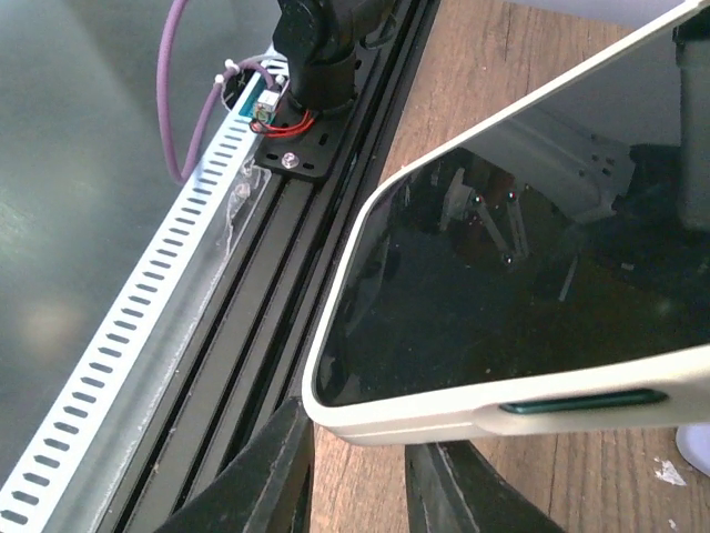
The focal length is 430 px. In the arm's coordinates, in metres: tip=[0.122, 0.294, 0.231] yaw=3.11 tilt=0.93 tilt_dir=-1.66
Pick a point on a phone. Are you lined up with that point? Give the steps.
Phone: at (533, 300)
Where the gripper would land if lowered vertically: (360, 422)
Error right in the image ≈ 0.025 m
Error up in the image ≈ 0.013 m
Image right, in the arm's axes = (cos(yaw), sin(yaw)) = (cos(3.11), sin(3.11)) = (-1.000, 0.032)
Image up, in the arm's axes = (-sin(yaw), cos(yaw)) = (-0.032, -1.000)
Move = error right × image right + error up × image up = 0.025 × (-1.000, 0.032) + 0.013 × (-0.032, -1.000) = (-0.025, -0.012) m
Goal = tip + move = (0.122, 0.294) + (-0.025, -0.012) = (0.097, 0.282) m
Distance to move = √((-0.025)² + (-0.012)²) = 0.028 m
Lined up (within 0.02 m)? 0.028 ≥ 0.02, so no
